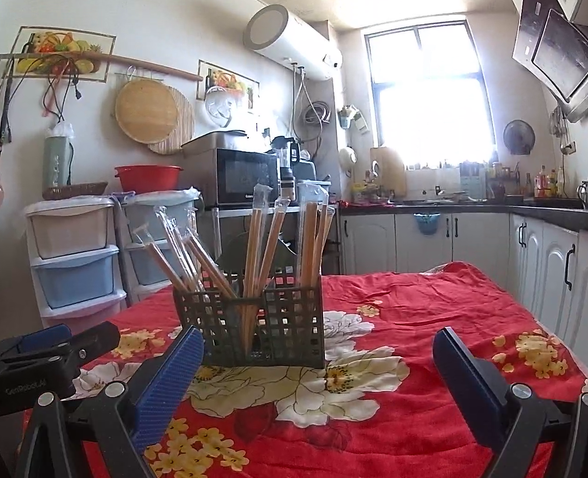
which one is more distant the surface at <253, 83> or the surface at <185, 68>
the surface at <253, 83>
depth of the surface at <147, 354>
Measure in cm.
35 centimetres
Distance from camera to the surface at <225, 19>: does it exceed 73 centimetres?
yes
